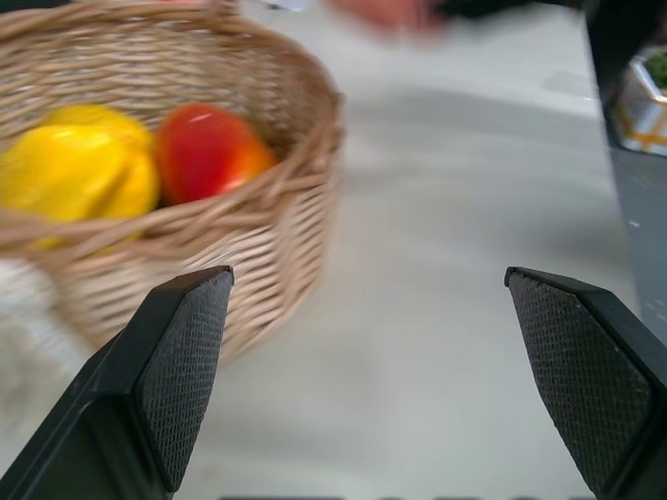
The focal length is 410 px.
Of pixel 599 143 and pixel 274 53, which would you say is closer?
pixel 274 53

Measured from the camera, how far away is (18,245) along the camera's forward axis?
12.0 centimetres

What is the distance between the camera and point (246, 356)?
202mm

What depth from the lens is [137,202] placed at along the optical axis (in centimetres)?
20.1

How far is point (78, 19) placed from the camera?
0.226 m

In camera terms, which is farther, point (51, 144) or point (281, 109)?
point (281, 109)

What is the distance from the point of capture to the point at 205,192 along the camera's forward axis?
183 millimetres

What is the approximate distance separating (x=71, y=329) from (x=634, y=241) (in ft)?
1.110

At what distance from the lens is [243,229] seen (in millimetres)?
149

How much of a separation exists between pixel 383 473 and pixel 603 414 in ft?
0.417

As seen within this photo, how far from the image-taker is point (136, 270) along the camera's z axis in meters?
0.136

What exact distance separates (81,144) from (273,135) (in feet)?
0.355

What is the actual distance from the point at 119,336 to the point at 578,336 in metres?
0.080

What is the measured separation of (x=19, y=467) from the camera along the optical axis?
5.0 cm

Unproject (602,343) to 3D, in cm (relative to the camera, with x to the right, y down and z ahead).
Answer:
(4.4, 1.5, 6.7)

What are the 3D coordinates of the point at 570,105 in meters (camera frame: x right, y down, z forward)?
(0.241, -0.149, 0.414)

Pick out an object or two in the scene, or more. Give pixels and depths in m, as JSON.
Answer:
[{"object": "yellow fruit", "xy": [78, 168], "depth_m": 0.185}]

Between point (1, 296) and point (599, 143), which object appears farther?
point (599, 143)
